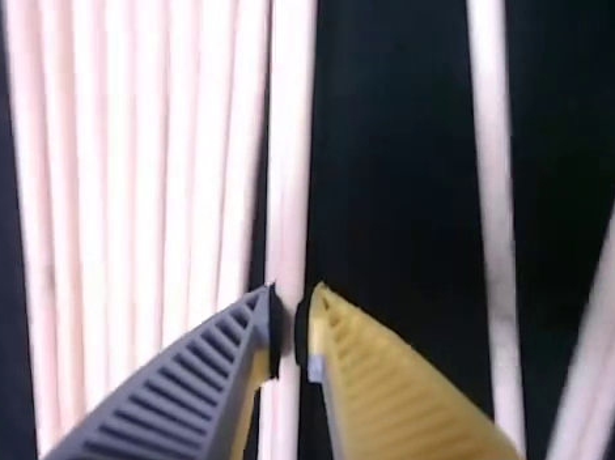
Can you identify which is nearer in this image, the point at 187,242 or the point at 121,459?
the point at 121,459

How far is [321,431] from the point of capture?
0.136 metres

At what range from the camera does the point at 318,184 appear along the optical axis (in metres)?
0.113

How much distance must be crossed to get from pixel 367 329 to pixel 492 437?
3.0 centimetres

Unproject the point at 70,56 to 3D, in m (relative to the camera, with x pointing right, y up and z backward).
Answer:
(-0.042, 0.031, -0.105)

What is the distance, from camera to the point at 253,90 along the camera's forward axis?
106mm

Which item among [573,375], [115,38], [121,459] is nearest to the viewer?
[121,459]

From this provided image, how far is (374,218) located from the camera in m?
0.116

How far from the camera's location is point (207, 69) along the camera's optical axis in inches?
4.14

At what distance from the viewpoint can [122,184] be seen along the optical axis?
0.376ft

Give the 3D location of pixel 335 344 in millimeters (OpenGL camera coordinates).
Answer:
(5, -21, -110)

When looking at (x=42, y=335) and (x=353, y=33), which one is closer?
(x=353, y=33)

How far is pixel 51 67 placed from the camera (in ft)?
0.346

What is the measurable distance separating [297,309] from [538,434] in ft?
0.205

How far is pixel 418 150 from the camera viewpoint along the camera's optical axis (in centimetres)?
11.0

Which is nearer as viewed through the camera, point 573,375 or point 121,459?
point 121,459

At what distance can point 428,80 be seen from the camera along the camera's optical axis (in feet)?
0.343

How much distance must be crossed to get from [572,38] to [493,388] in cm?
7.4

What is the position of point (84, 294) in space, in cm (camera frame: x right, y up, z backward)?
(-4.6, -1.3, -12.5)

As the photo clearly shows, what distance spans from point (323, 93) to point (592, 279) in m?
0.065

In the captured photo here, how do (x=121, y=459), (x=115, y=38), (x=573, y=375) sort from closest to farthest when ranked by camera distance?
1. (x=121, y=459)
2. (x=115, y=38)
3. (x=573, y=375)

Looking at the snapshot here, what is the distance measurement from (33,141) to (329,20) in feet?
0.194

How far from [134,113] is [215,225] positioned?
2.6cm
